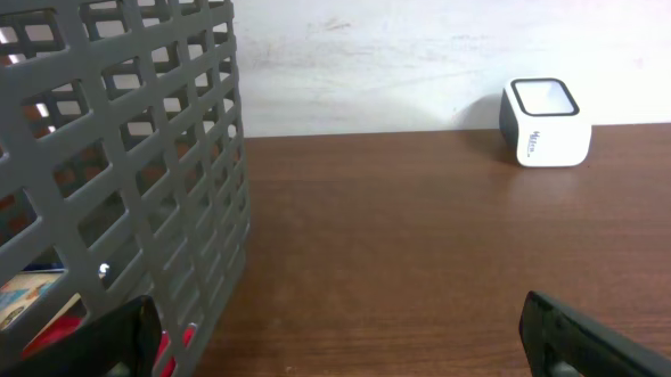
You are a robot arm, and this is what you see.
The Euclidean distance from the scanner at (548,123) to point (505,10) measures 18.3 cm.
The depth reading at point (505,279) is 32.6 cm.
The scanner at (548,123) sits 46.4 cm from the camera.
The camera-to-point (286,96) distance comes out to 61.0 cm.
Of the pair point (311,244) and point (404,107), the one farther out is point (404,107).
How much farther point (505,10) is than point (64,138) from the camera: 39.7 cm.
